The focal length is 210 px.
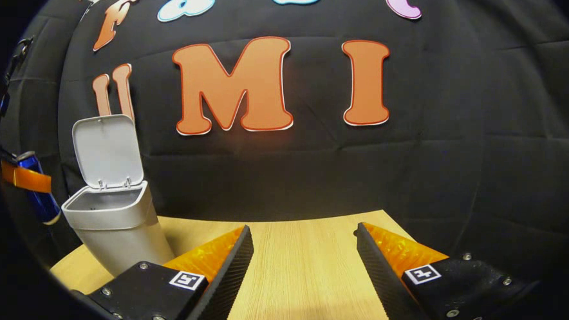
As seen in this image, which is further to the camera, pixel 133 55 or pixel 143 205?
pixel 133 55

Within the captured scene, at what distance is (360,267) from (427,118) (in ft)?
1.987

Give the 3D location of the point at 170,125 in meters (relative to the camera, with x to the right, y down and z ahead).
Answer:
(-0.358, -0.114, 0.569)

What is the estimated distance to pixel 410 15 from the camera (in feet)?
1.586

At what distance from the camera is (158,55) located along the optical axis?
49.1 cm

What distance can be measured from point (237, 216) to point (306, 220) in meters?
0.242

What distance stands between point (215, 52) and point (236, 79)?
4.91 inches

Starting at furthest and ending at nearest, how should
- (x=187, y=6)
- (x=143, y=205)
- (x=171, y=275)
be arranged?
(x=187, y=6)
(x=143, y=205)
(x=171, y=275)

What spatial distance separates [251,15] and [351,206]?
2.632 feet

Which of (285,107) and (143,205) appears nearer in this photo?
(143,205)

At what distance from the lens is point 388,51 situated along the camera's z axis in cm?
53.1

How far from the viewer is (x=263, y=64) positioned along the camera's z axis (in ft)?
1.727

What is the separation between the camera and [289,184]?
0.655m

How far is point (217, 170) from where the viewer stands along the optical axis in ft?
2.085

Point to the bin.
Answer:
[114, 222]

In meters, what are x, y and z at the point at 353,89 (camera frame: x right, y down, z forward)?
(0.210, -0.239, 0.568)

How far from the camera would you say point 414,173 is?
66.2 cm

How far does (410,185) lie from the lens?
67.6 cm
